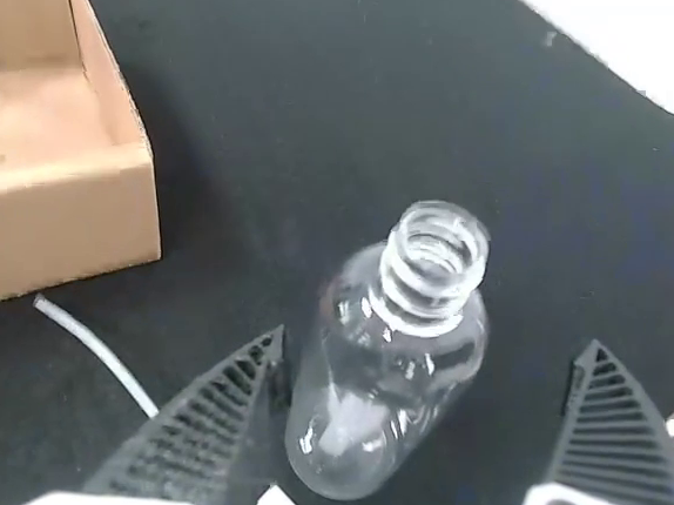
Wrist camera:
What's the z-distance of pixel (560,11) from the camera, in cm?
42.2 cm.
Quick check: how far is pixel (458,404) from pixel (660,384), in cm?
8.8 cm.
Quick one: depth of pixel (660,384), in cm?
21.7 cm.
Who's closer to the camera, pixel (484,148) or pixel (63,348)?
Pixel (63,348).
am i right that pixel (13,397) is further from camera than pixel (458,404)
No.
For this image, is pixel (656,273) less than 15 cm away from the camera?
No.
